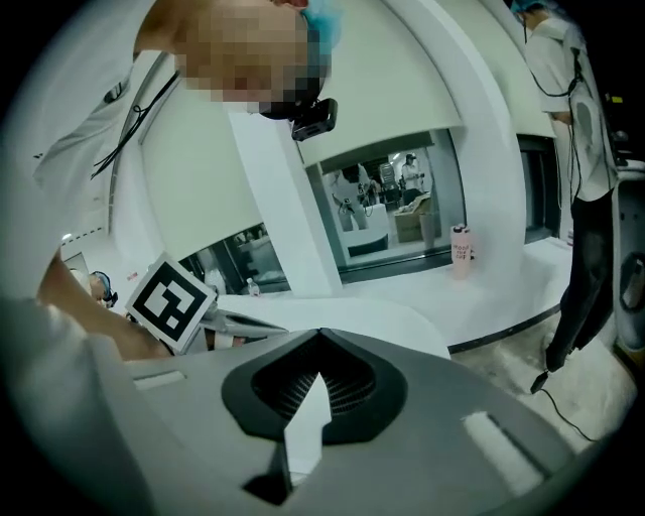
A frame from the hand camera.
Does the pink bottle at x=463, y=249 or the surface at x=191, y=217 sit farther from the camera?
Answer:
the surface at x=191, y=217
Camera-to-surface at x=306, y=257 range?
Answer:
~66.3 centimetres
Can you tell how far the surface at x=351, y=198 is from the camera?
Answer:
~95.5 centimetres
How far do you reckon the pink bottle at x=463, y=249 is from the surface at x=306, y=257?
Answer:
~70.1 centimetres
